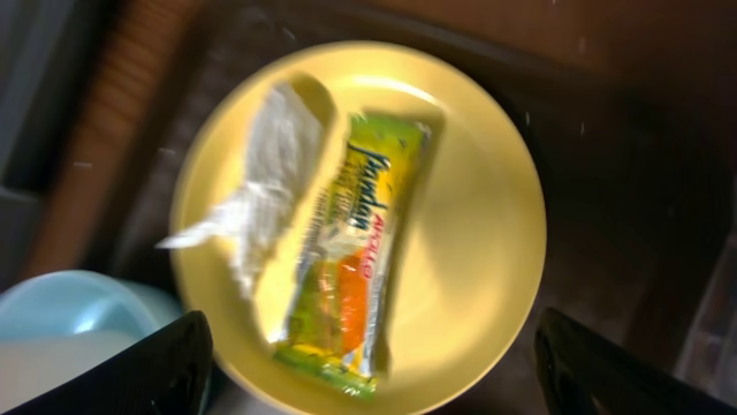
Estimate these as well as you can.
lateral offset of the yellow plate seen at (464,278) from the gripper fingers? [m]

right: 0.050

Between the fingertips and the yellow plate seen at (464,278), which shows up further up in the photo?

the yellow plate seen at (464,278)

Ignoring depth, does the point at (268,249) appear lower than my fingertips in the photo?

no

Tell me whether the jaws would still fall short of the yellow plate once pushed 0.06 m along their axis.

yes

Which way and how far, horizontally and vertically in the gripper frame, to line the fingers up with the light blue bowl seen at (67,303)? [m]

left: 0.162; down: 0.060

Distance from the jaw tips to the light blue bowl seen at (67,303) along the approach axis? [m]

0.087

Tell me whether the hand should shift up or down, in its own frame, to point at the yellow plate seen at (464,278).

down

